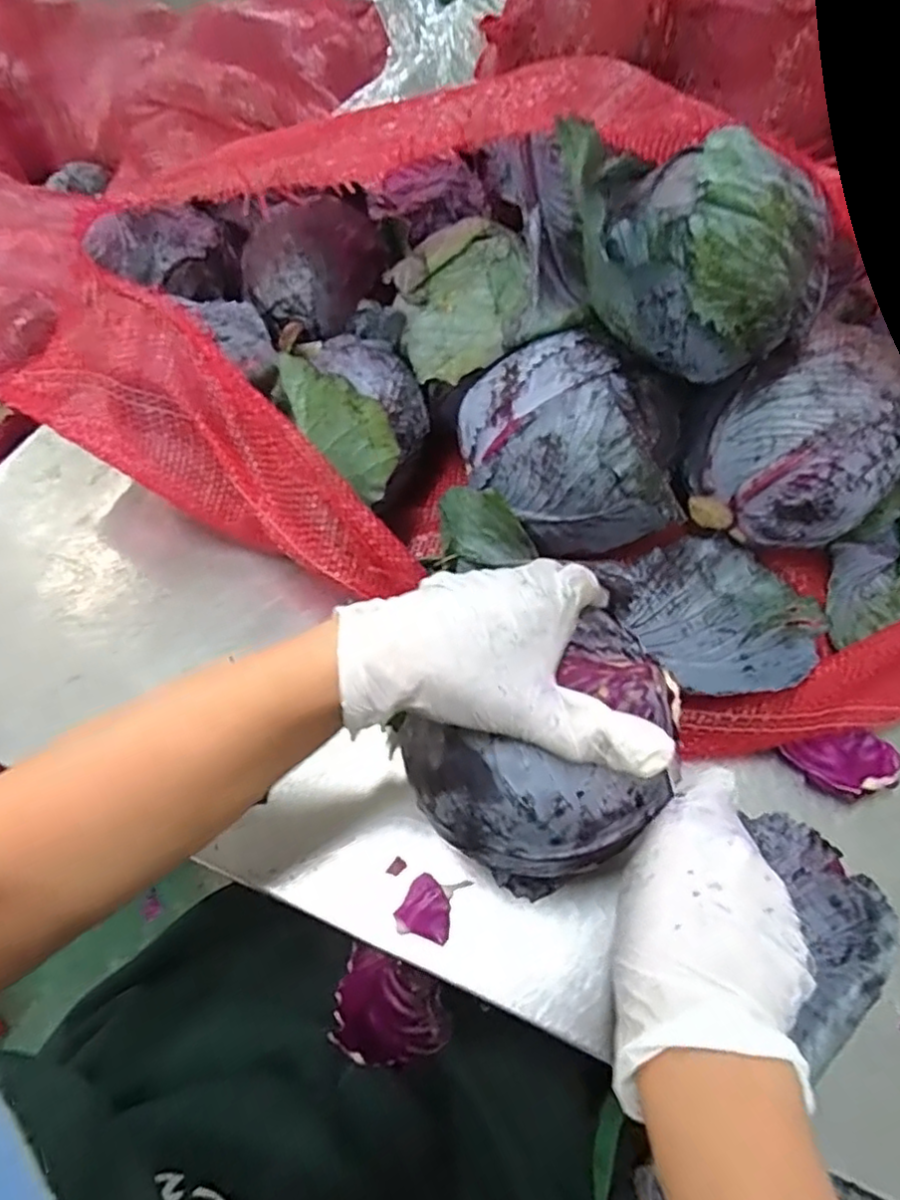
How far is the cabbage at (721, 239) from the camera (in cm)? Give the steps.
Edges: (596, 315), (825, 202)
True size ≈ 15.6 cm
Size in pixels = √((825 − 596)² + (315 − 202)²) = 255 px
Focal length ≈ 650 px
Depth = focal length × true size ÷ size in pixels = 650 × 15.6 ÷ 255 = 39.8 cm
